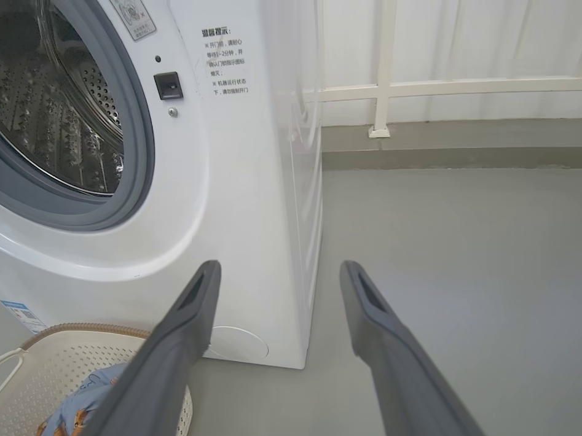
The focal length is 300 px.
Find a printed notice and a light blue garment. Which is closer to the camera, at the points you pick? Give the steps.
Printed notice: pixel (225, 54), depth: about 21.6 cm
Light blue garment: pixel (86, 398), depth: about 39.6 cm
Compare the depths: 21.6 < 39.6
Answer: printed notice
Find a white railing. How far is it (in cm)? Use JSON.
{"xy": [474, 88], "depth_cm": 87.6}
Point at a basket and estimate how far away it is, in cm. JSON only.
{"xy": [72, 349], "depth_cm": 49.2}
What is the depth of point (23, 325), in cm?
65.7
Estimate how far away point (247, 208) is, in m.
0.30
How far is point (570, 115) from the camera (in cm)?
98.1
